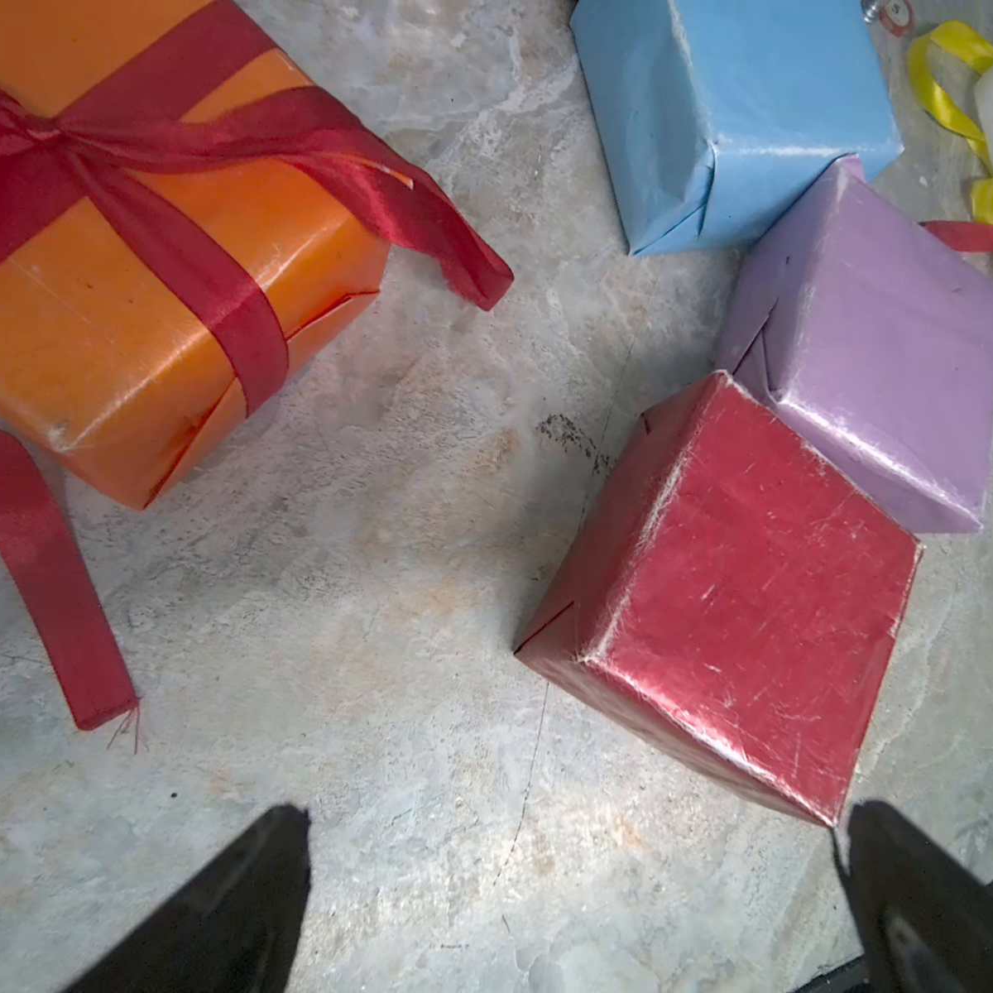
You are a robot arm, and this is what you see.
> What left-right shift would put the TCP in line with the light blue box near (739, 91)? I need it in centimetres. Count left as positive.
-7.6
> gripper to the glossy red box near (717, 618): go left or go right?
right
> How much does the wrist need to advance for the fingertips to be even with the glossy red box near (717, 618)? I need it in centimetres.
11.2
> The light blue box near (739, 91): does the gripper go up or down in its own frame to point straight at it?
up
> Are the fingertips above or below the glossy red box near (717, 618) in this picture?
below
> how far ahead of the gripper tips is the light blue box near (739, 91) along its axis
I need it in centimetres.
25.0
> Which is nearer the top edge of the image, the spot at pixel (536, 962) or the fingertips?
the fingertips
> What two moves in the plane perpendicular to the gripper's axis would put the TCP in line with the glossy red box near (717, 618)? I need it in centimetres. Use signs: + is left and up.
-5.4, -4.6
